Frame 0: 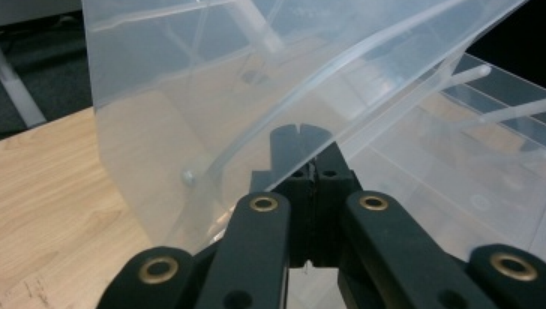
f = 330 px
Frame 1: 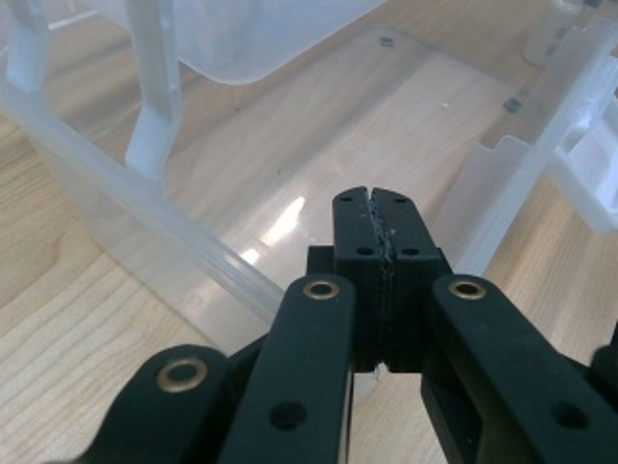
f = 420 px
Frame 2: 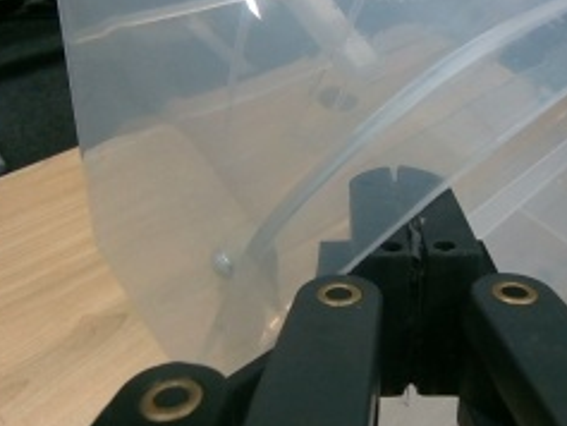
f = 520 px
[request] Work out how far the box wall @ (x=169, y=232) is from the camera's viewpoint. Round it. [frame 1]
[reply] About 4 in from the camera.
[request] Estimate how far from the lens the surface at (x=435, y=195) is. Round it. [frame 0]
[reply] 14 in.
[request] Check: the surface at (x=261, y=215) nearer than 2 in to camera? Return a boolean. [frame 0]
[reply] false
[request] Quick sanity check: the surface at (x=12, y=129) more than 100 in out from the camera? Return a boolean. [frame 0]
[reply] false
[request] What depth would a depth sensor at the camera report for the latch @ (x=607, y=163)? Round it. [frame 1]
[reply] Approximately 7 in.
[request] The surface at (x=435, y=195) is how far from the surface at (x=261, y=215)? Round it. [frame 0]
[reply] The distance is about 14 in.
